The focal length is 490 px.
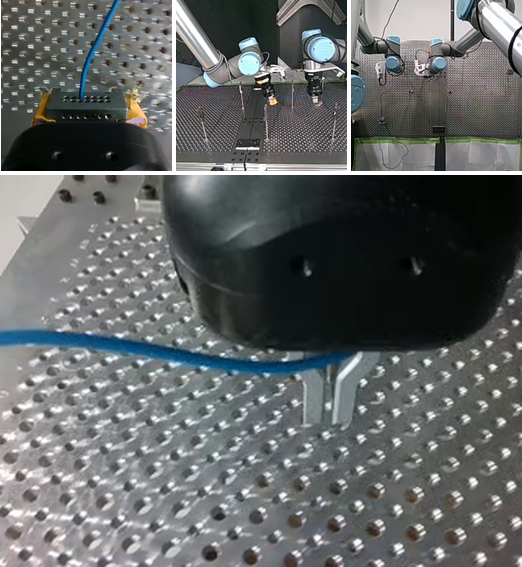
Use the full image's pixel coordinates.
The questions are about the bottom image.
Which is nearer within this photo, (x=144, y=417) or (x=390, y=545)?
(x=390, y=545)

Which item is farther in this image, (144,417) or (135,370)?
(135,370)

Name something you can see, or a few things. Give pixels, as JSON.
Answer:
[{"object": "blue cable", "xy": [128, 349]}]

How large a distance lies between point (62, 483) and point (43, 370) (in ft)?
0.27

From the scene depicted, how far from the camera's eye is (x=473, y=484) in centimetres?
26.0

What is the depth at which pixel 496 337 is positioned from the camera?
317mm

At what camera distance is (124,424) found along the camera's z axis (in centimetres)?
29.1

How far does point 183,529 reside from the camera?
9.92 inches

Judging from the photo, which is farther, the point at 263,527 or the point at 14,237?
the point at 14,237

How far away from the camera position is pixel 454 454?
270mm

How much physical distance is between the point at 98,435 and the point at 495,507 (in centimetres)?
21.9

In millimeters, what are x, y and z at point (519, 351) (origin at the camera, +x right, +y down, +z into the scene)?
(165, -12, 309)

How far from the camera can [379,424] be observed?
0.28 m

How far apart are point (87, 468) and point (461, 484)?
20.2cm

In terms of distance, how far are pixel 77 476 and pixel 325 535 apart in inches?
5.33

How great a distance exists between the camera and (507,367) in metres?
0.30

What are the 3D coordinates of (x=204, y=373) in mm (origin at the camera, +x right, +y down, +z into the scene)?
(-35, 2, 310)

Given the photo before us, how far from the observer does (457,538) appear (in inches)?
9.54
